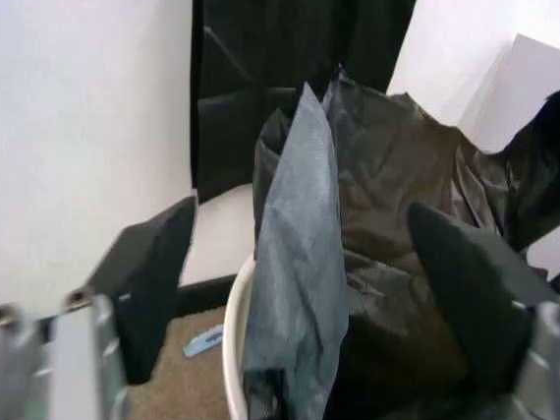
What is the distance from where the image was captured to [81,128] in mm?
364

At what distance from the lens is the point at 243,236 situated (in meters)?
0.565

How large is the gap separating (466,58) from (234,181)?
1.558 ft

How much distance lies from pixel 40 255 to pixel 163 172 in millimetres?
178

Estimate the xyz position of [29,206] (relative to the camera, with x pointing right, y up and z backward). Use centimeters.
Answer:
(-30.1, 0.3, -37.6)

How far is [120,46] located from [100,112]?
0.063m

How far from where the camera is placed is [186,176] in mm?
458

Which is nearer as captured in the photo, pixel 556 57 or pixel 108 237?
pixel 108 237

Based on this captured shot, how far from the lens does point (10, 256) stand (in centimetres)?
39.3

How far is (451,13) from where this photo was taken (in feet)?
1.747

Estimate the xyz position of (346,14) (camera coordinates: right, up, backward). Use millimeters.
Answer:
(88, 193, -422)

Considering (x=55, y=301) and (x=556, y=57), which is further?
(x=556, y=57)

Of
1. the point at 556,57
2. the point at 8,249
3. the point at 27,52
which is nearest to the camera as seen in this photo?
the point at 27,52

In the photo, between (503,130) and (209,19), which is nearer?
(209,19)

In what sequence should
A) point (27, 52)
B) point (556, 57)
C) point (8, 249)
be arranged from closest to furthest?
1. point (27, 52)
2. point (8, 249)
3. point (556, 57)

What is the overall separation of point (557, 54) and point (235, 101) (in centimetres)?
61.0

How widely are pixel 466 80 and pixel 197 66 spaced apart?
0.537 m

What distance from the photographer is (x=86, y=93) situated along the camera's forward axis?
350 mm

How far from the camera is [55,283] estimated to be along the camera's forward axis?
442 mm

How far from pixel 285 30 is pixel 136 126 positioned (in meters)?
0.207

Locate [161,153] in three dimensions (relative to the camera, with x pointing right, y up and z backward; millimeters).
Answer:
(-158, 56, -425)

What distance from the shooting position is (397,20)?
445 mm

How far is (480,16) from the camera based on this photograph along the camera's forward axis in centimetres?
56.6
